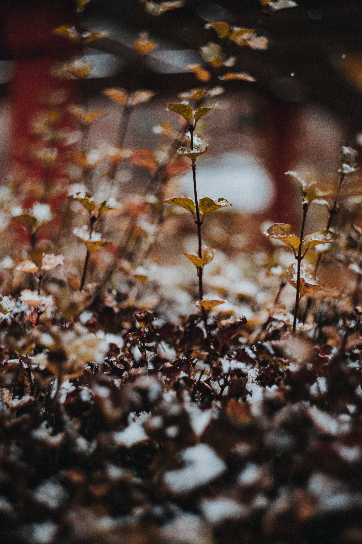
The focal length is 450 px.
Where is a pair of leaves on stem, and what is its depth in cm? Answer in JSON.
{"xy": [294, 240], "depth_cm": 28.4}
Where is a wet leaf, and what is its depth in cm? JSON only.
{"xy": [237, 76], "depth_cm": 35.1}
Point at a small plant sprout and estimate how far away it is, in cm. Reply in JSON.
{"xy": [204, 202], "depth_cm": 28.5}
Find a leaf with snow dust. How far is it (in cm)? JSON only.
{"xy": [195, 469], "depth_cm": 21.4}
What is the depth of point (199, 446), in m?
0.226
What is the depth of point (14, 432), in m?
0.232
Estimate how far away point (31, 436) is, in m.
0.229
